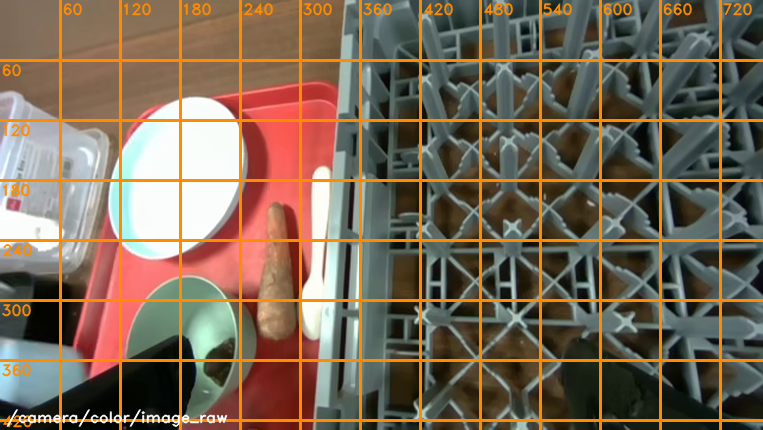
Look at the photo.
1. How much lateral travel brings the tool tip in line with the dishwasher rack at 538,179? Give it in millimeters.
right 126
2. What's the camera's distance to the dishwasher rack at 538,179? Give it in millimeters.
306
